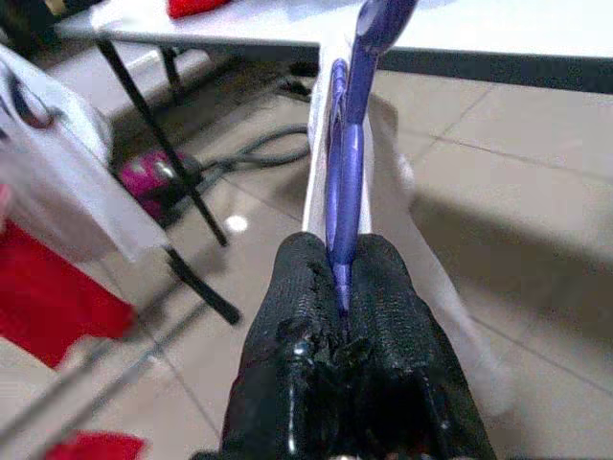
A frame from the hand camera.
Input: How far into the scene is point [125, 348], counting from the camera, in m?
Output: approx. 1.073 meters
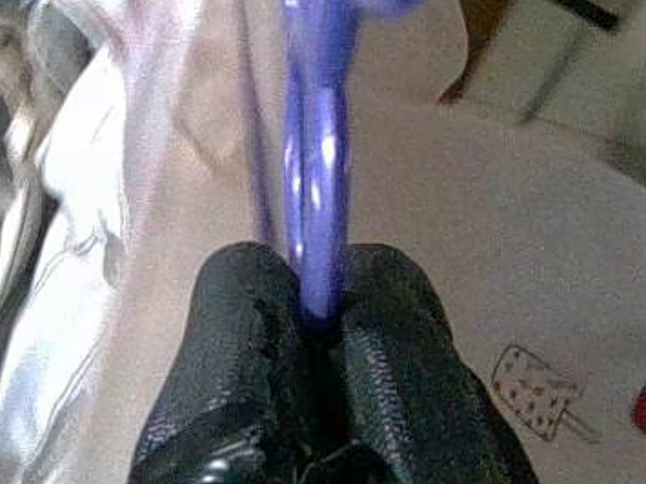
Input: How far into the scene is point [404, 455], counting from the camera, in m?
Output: approx. 0.062 meters
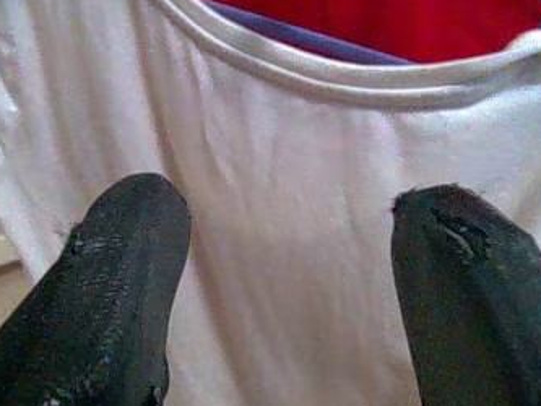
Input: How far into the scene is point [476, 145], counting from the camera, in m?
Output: approx. 0.248 meters
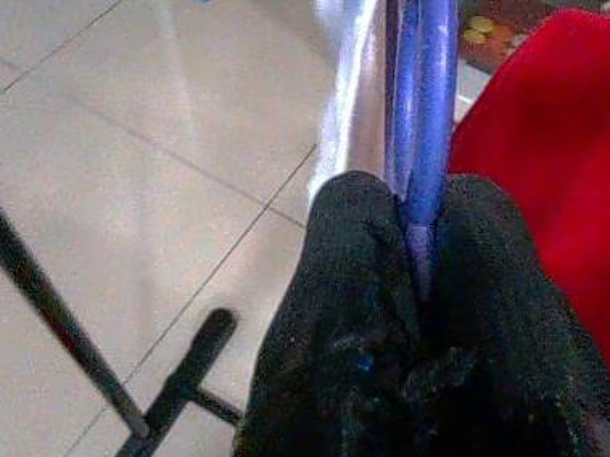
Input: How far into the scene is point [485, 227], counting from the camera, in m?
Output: approx. 0.076 meters
